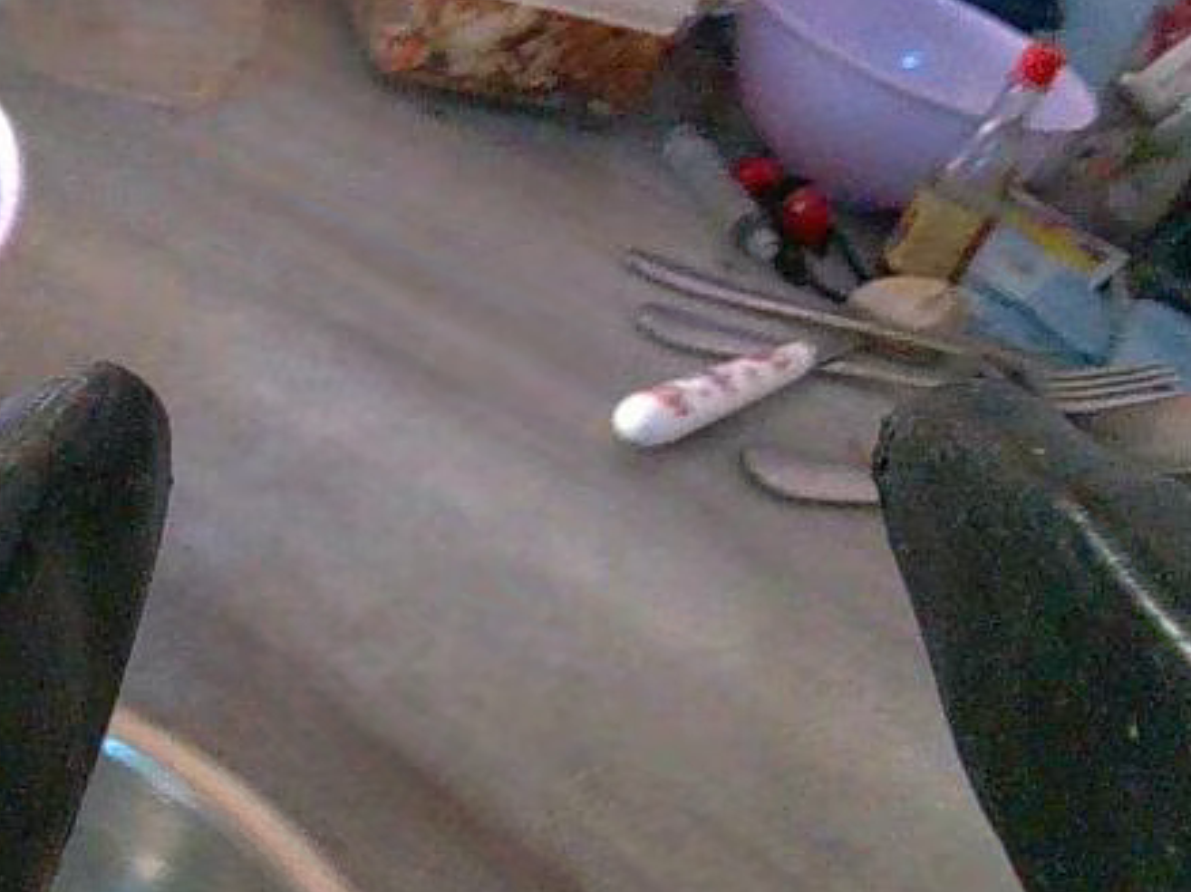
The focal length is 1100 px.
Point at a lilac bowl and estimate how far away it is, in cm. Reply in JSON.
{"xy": [874, 74], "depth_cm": 36.6}
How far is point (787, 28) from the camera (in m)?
0.387
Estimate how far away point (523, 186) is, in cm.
35.6
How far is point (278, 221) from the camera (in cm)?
29.7
